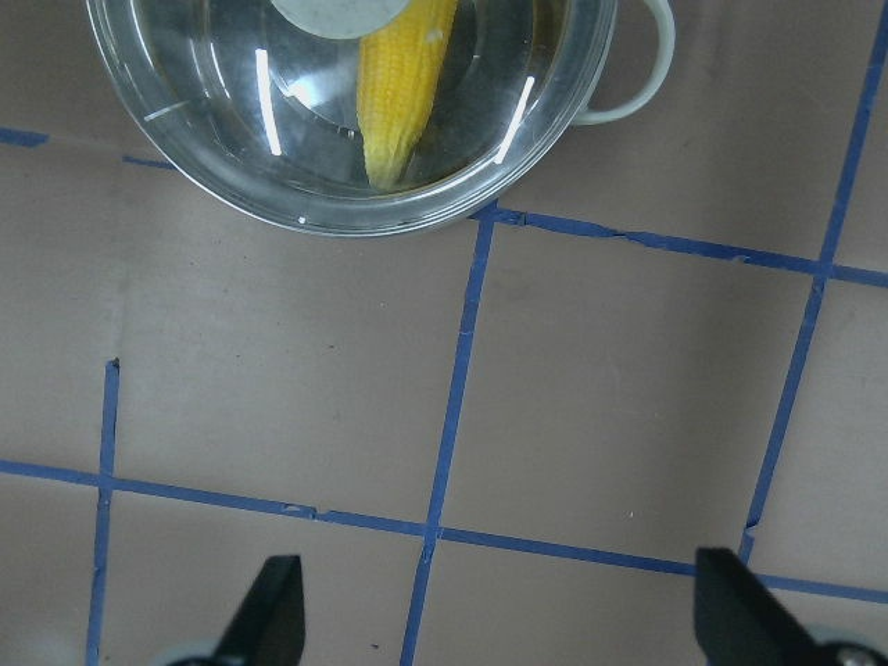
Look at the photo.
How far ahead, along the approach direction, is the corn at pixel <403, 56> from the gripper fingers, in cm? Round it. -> 19 cm
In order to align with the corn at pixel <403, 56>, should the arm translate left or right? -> left
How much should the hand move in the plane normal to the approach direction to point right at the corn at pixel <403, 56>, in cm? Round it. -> left by 3 cm and up by 18 cm
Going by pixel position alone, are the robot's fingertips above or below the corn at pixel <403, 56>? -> below
